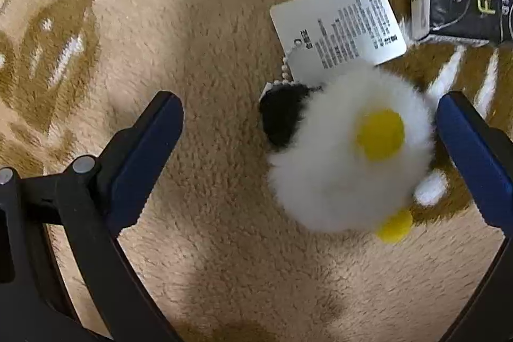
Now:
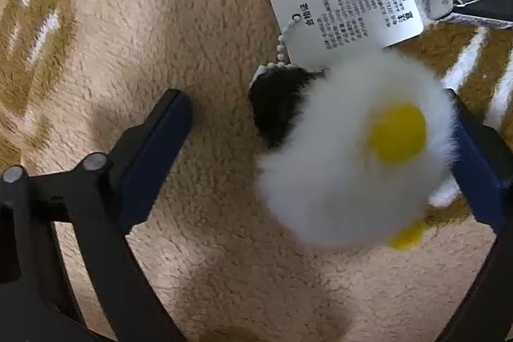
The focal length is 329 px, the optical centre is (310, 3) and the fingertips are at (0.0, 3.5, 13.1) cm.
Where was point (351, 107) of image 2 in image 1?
[342, 114]
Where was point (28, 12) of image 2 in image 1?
[50, 36]
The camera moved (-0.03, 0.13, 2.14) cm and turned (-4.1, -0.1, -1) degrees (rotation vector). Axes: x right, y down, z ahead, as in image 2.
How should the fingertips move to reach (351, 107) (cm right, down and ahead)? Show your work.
Same point in image 1: (342, 114)
Lens distortion: too large to triangulate
Estimated depth ~ 7.6 cm
Right of the camera = (x - centre x) * depth / focal length = (351 - 310) * 7.6 / 329 = 0.9 cm
Down from the camera = (y - centre y) * depth / focal length = (107 - 3) * 7.6 / 329 = 2.4 cm
From the fingertips = (right, down, depth) - fingertips = (0.9, 2.4, 7.6) - (0.0, 3.5, 13.1) = (0.9, -1.1, -5.5) cm
Between the fingers? no
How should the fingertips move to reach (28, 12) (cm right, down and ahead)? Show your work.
Same point in image 1: (50, 36)
Lens distortion: too large to triangulate
Estimated depth ~ 13.6 cm
Right of the camera ~ -16.2 cm
Down from the camera ~ 0.5 cm
From the fingertips = (right, down, depth) - fingertips = (-16.2, 0.5, 13.6) - (0.0, 3.5, 13.1) = (-16.2, -3.0, 0.5) cm
Between the fingers? no
